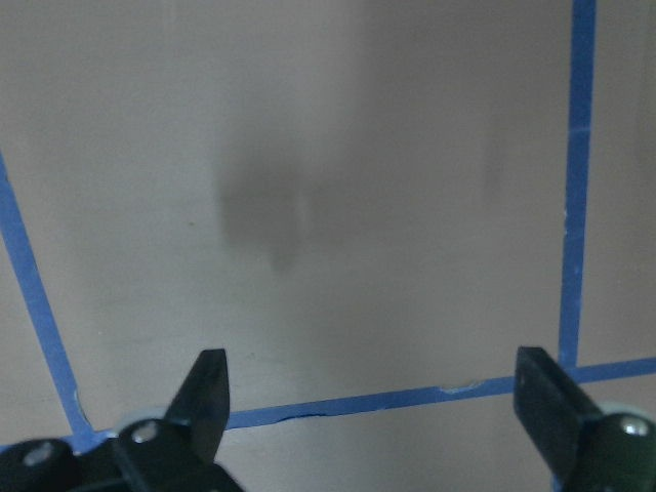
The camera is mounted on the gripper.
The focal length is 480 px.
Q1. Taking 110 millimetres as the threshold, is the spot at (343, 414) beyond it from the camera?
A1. yes

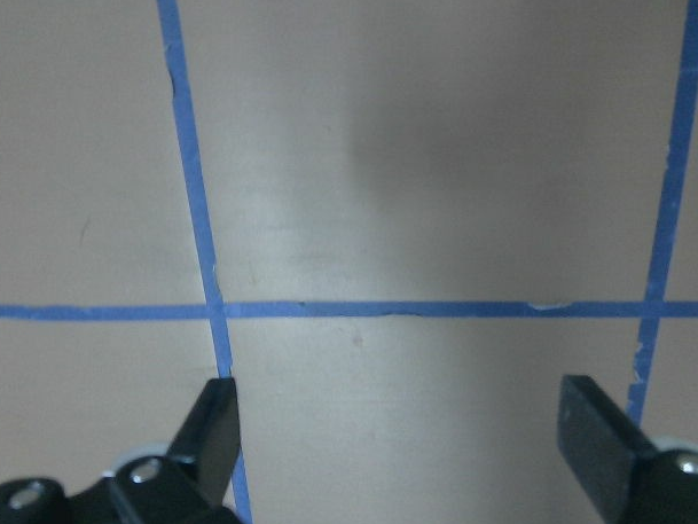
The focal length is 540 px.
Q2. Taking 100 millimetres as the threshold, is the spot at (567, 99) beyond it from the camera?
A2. yes

